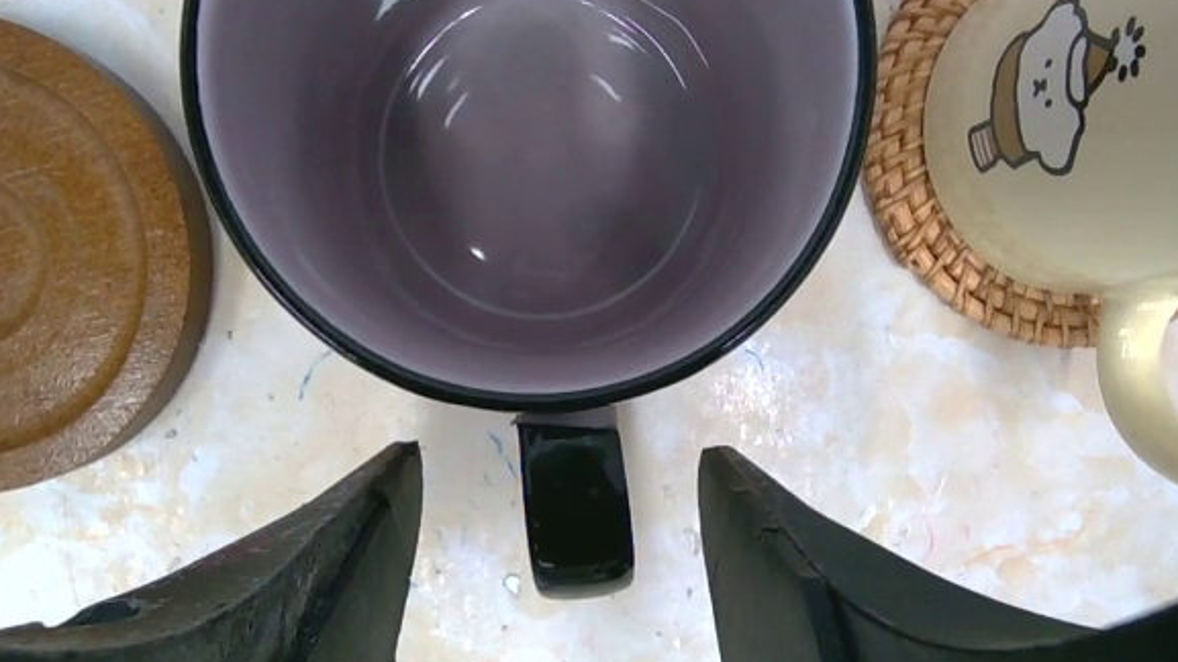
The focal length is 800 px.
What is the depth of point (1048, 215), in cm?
15.3
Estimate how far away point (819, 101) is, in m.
0.112
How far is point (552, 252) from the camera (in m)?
0.178
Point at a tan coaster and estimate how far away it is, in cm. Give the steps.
Position in the image: (66, 209)
Endpoints: (70, 52), (70, 468)
Apparent size = 468 − 52 = 416 px
True size ≈ 9.4 cm
Depth = focal length × true size / apparent size = 800 × 9.4 / 416 = 18.1 cm
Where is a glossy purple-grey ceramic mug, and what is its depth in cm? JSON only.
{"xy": [529, 111], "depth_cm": 17.4}
